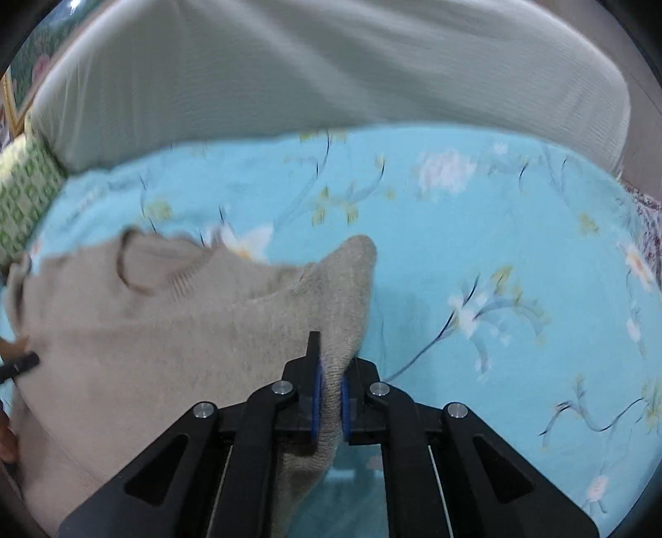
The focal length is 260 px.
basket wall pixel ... Not in view.
range the spot at pixel (463, 416) to the spot at pixel (487, 90) (centimetres) ... 38.5
blue flowered bed visible ... Yep.
distance between the spot at pixel (271, 247) and the spot at pixel (149, 358) (centimetres) ... 13.9
